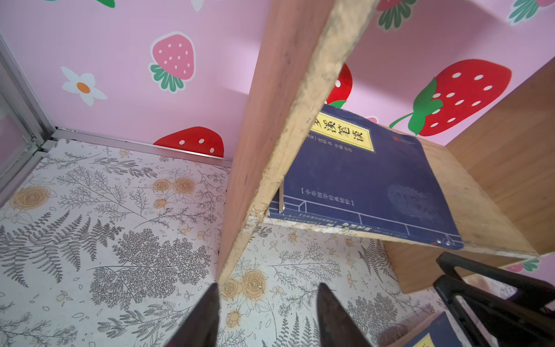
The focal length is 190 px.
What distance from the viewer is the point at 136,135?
42.3 centimetres

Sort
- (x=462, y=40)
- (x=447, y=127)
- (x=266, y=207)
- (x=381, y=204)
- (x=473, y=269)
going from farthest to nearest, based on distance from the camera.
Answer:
1. (x=447, y=127)
2. (x=462, y=40)
3. (x=473, y=269)
4. (x=381, y=204)
5. (x=266, y=207)

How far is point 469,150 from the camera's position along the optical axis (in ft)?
1.11

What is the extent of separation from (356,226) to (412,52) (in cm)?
36.6

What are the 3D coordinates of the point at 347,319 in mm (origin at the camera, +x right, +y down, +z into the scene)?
(28, 46, 69)

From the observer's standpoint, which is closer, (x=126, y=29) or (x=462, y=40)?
(x=126, y=29)

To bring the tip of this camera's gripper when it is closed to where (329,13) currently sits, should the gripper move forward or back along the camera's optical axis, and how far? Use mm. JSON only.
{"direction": "back", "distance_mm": 30}

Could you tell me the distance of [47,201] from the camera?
0.990 feet

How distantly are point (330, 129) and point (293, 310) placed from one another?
27.7 cm

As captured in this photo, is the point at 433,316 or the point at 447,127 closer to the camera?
the point at 433,316

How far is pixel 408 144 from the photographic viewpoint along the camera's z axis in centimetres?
24.2

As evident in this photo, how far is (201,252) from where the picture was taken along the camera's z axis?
1.080ft

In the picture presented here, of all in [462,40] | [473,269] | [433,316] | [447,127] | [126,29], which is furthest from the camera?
[447,127]

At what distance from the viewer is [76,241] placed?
0.931 feet

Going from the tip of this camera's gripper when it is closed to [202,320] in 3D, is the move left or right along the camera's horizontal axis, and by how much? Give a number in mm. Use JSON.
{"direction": "left", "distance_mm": 23}

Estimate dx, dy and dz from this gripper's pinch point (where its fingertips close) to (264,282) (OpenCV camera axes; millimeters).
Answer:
(-8, 109, 239)

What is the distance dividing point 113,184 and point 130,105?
147 mm

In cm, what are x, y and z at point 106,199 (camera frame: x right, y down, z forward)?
(-27.8, 2.6, 33.1)

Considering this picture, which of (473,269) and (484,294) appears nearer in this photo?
(484,294)

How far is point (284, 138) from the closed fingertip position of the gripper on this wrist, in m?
0.07

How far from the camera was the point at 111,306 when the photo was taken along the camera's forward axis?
255 millimetres

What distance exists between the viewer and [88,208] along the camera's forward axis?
1.030 feet

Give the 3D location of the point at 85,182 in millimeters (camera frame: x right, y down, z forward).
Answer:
(-318, 0, 335)

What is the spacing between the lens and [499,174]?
11.84 inches

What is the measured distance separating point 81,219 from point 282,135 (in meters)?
0.37

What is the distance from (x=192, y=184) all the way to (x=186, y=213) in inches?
2.53

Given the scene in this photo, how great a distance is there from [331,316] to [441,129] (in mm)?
595
